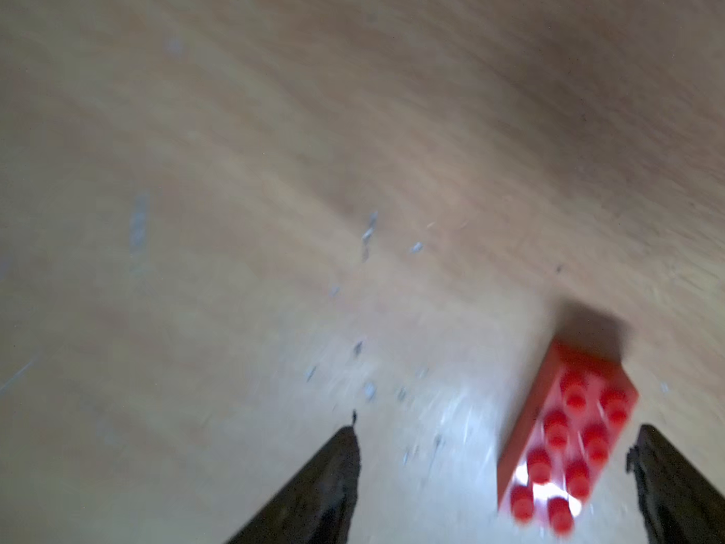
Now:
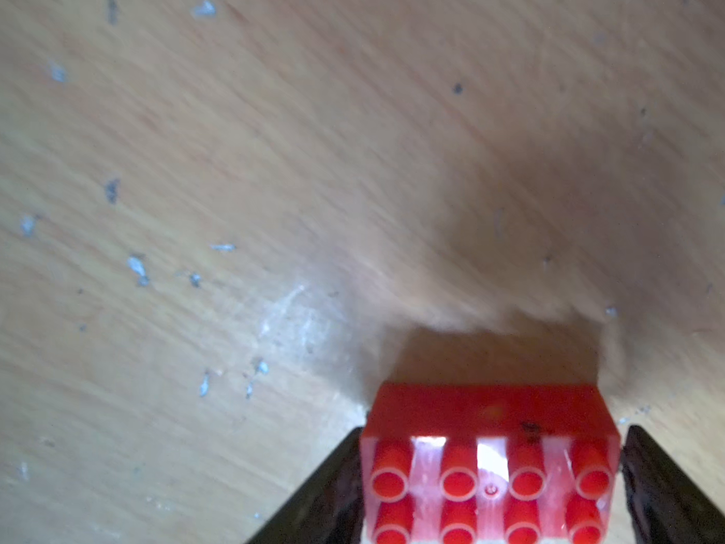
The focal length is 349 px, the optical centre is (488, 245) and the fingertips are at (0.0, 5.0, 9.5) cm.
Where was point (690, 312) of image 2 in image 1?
[719, 382]
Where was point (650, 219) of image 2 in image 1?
[685, 328]
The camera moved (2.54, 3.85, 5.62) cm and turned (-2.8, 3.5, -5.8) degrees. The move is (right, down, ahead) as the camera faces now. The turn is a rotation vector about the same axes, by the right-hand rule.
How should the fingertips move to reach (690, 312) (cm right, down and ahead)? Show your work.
In image 1: (719, 382)
Lens distortion: small, but non-square pixels can throw off triangulation
Depth by eye ≈ 9.9 cm
Right of the camera = (x - centre x) * depth / focal length = (690 - 488) * 9.9 / 349 = 5.7 cm
Down from the camera = (y - centre y) * depth / focal length = (312 - 245) * 9.9 / 349 = 1.9 cm
Offset = (right, down, depth) - fingertips = (5.7, 1.9, 9.9) - (0.0, 5.0, 9.5) = (5.7, -3.1, 0.4) cm
Is that point where the fingertips would close? no
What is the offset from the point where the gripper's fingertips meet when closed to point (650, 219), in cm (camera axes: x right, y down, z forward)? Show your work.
In image 1: (685, 328)
Lens distortion: small, but non-square pixels can throw off triangulation
Depth by eye ≈ 9.2 cm
Right of the camera = (x - centre x) * depth / focal length = (650 - 488) * 9.2 / 349 = 4.3 cm
Down from the camera = (y - centre y) * depth / focal length = (219 - 245) * 9.2 / 349 = -0.7 cm
Offset = (right, down, depth) - fingertips = (4.3, -0.7, 9.2) - (0.0, 5.0, 9.5) = (4.3, -5.7, -0.3) cm
Is that point where the fingertips would close? no
